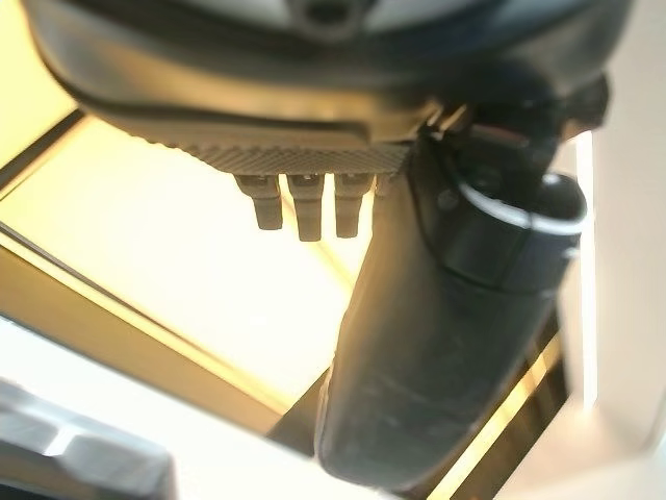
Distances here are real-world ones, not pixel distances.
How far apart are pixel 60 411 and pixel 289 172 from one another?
0.319 meters

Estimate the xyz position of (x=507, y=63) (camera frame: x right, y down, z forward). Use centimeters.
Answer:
(2.5, -3.1, 4.9)

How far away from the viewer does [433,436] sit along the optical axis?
0.072m

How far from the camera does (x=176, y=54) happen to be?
0.050m

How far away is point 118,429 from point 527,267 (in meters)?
0.378

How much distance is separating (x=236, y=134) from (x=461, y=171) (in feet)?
0.151

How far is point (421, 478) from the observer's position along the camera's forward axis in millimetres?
85

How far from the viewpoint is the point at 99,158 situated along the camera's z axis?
1.096 feet

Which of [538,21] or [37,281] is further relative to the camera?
[37,281]

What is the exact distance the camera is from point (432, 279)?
0.184 ft

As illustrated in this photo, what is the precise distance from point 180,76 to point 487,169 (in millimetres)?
54

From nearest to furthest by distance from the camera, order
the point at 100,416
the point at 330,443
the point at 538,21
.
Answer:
the point at 538,21 < the point at 330,443 < the point at 100,416

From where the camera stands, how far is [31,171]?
0.308 m

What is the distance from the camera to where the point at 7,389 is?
238 mm

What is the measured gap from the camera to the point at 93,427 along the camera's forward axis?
280 mm

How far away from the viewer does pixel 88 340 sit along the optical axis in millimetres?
332

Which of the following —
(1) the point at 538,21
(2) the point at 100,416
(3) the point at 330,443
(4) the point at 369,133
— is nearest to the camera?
(1) the point at 538,21

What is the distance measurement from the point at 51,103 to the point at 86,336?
0.231 meters

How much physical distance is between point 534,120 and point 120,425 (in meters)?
0.391

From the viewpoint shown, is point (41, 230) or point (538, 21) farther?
point (41, 230)

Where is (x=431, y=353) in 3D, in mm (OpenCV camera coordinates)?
(16, 17, 61)

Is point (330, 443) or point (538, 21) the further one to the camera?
point (330, 443)

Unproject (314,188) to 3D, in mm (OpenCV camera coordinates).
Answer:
(-13, -30, 125)
